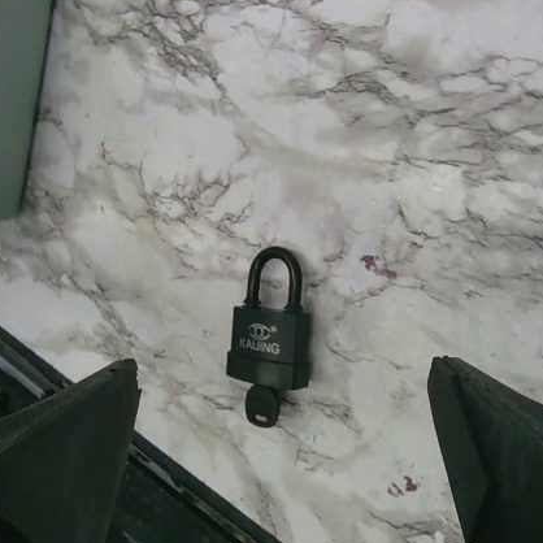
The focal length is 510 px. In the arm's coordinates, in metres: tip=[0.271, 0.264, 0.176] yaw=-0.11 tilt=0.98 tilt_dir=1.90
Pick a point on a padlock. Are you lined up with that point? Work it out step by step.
Padlock: at (269, 338)
Spot straight below the gripper: (452, 331)
Error right in the picture ≈ -0.106 m
Error up in the picture ≈ -0.005 m
Picture right, in the arm's axes = (cos(yaw), sin(yaw)) = (cos(-0.11), sin(-0.11)) = (0.994, -0.110)
Picture up, in the arm's axes = (-sin(yaw), cos(yaw)) = (0.110, 0.994)
Move = error right × picture right + error up × picture up = -0.106 × (0.994, -0.110) + (-0.005) × (0.110, 0.994) = (-0.106, 0.007) m
Target = tip + move = (0.271, 0.264) + (-0.106, 0.007) = (0.165, 0.271) m
Distance to move = √((-0.106)² + 0.007²) = 0.106 m
Lined up (within 0.02 m)? 0.106 ≥ 0.02, so no
